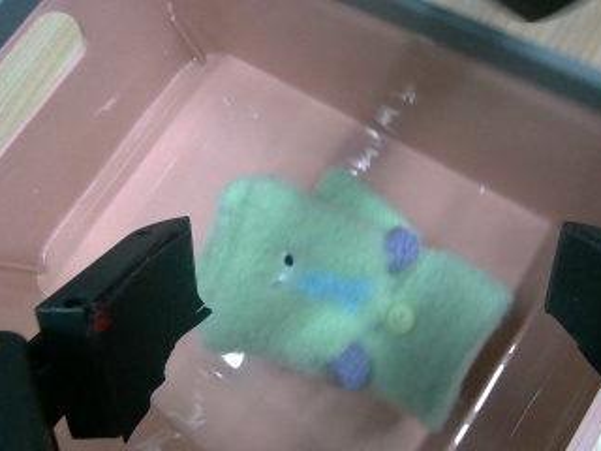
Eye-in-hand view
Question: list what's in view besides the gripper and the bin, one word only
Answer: Plush

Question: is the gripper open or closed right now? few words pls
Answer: It's open

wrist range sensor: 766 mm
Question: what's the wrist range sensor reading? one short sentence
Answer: The wrist range sensor reads 766 mm.

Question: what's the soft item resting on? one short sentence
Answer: It's lying on the bottom of a pinkish-brown plastic bin.

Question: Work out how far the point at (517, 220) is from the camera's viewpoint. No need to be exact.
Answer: 180mm

